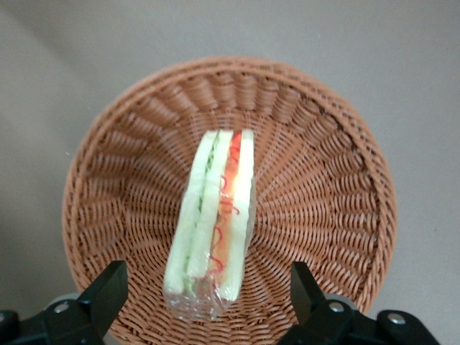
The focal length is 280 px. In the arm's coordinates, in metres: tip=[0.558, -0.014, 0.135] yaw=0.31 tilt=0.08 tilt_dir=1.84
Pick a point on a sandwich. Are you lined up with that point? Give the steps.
Sandwich: at (213, 219)
Where the gripper would land: (212, 255)
Error right in the picture: about 0.000 m
Error up in the picture: about 0.019 m
Picture right, in the arm's axes = (cos(yaw), sin(yaw)) = (cos(0.31), sin(0.31)) = (0.952, 0.305)
Picture up, in the arm's axes = (-sin(yaw), cos(yaw)) = (-0.305, 0.952)
Move = error right * picture right + error up * picture up = 0.000 * (0.952, 0.305) + 0.019 * (-0.305, 0.952) = (-0.006, 0.018) m
Target = tip + move = (0.558, -0.014) + (-0.006, 0.018) = (0.552, 0.004) m
Length of the move = sqrt((-0.006)^2 + 0.018^2) = 0.019 m
Lined up (within 0.02 m)? 0.019 < 0.02, so yes
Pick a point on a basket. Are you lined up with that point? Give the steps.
Basket: at (327, 180)
Where the gripper would land: (212, 255)
Error right in the picture: about 0.110 m
Error up in the picture: about 0.036 m
Picture right, in the arm's axes = (cos(yaw), sin(yaw)) = (cos(0.31), sin(0.31)) = (0.952, 0.305)
Picture up, in the arm's axes = (-sin(yaw), cos(yaw)) = (-0.305, 0.952)
Move = error right * picture right + error up * picture up = 0.110 * (0.952, 0.305) + 0.036 * (-0.305, 0.952) = (0.094, 0.068) m
Target = tip + move = (0.558, -0.014) + (0.094, 0.068) = (0.652, 0.054) m
Length of the move = sqrt(0.094^2 + 0.068^2) = 0.116 m
Lined up (within 0.02 m)? 0.116 >= 0.02, so no
